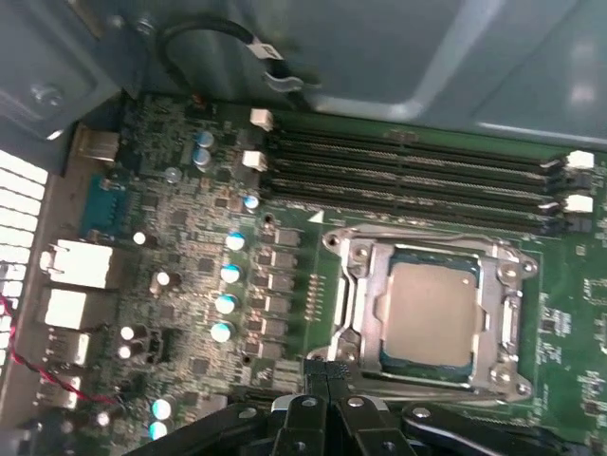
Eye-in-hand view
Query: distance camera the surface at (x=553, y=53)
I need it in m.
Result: It's roughly 0.129 meters from the lens.
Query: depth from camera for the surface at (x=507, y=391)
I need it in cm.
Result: Looks like 16.8 centimeters.
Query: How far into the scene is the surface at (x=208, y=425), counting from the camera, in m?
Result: Somewhere near 0.098 meters.
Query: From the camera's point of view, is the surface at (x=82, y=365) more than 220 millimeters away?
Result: No
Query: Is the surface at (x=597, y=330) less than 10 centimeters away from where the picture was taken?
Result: No
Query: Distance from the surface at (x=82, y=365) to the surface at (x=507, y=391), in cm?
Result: Around 19.0 centimeters, point to point.
